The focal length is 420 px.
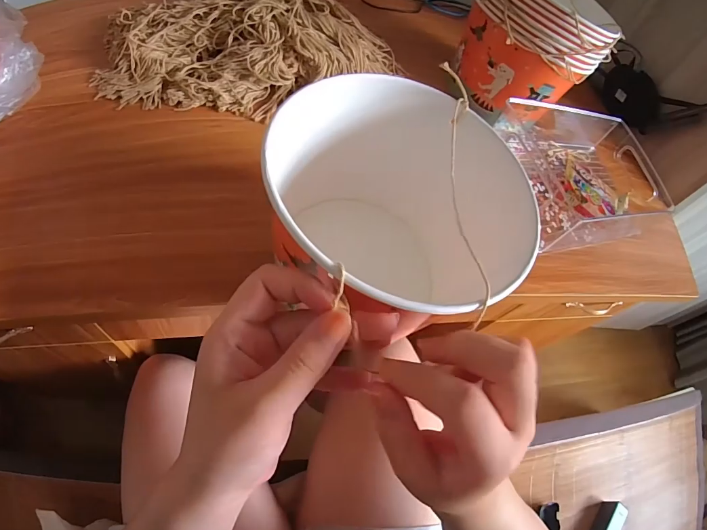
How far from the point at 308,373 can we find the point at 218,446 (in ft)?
0.18

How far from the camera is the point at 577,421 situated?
2.512 feet

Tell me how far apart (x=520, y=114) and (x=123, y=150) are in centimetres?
43.6

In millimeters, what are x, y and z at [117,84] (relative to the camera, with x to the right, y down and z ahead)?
(-244, -208, 369)

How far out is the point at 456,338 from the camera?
0.18 m

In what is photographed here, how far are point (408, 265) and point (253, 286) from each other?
0.18 m

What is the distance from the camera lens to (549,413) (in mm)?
1345

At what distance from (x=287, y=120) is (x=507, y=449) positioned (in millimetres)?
201

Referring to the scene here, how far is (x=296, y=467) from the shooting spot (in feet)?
1.74

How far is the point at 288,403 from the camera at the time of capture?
0.588 ft

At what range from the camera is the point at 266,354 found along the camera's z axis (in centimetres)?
19.6

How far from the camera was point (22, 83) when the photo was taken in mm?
327

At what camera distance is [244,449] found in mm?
176

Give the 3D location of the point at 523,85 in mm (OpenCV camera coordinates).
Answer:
(197, -209, 415)

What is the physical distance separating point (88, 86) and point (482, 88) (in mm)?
448

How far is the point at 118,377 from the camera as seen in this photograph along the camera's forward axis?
1.696ft

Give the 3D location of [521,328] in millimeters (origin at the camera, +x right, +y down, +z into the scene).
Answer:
(297, 101, 683)
